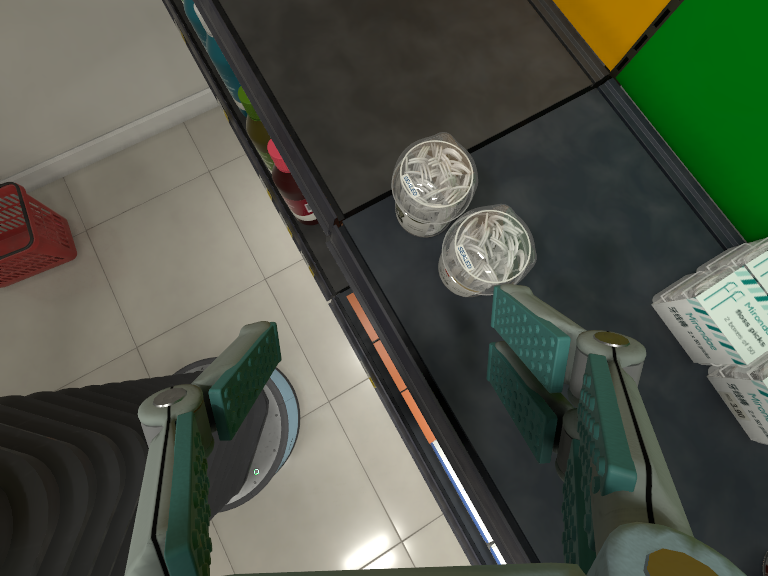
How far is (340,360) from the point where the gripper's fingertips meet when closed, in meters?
1.296

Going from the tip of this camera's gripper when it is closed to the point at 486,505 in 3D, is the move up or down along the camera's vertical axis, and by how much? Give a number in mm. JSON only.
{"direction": "down", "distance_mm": 179}

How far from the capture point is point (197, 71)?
1413 millimetres

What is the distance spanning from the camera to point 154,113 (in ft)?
4.820

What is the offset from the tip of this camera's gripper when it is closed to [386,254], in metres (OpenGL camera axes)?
(0.002, 0.059, -0.199)

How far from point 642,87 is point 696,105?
5.7 cm

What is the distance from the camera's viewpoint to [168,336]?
4.530 feet

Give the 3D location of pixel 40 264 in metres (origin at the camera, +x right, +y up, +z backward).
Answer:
(-1.521, 0.104, -1.423)

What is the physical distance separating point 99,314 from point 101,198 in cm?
54.5

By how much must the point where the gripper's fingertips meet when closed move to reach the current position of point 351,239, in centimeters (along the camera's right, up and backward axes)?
(-3.5, 7.6, -21.2)

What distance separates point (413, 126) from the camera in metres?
0.355

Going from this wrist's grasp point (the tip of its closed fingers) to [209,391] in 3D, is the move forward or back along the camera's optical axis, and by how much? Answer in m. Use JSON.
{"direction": "back", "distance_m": 0.037}

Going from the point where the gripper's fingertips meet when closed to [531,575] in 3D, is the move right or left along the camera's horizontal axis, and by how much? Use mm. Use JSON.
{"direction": "right", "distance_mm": 16}

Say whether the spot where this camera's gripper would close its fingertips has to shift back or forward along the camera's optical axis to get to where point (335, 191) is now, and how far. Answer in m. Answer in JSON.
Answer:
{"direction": "forward", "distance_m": 0.211}

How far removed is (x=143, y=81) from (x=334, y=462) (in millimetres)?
1759

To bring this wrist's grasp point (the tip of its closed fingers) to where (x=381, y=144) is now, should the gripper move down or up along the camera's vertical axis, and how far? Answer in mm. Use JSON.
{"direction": "up", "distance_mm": 181}

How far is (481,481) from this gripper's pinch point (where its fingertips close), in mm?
237

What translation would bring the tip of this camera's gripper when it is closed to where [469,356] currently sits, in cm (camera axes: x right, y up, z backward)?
(8.2, -4.1, -18.2)

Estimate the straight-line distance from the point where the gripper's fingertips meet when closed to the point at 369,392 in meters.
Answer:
1.298

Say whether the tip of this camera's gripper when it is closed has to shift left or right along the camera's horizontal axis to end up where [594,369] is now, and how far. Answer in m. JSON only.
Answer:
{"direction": "right", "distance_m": 0.047}
